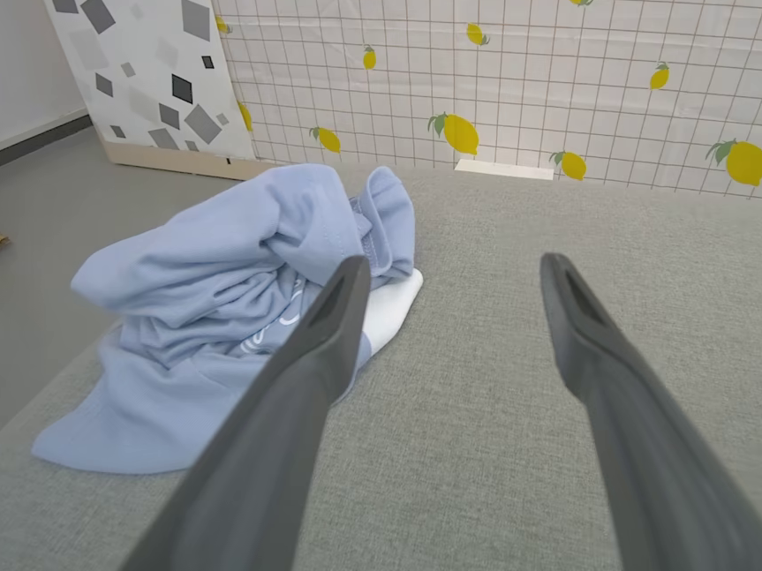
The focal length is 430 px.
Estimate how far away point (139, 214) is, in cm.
112.2
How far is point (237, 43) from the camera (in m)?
0.99
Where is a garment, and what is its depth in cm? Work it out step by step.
Pixel: (210, 282)
Opposite edges: (37, 438), (390, 172)
Span in the image = √((390 - 37)² + (438 - 172)²) = 442 px
Real span ≈ 25.7 cm
Distance = focal length × real span / span in the image = 430 × 25.7 / 442 = 25.0 cm
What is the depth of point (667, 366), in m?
0.25
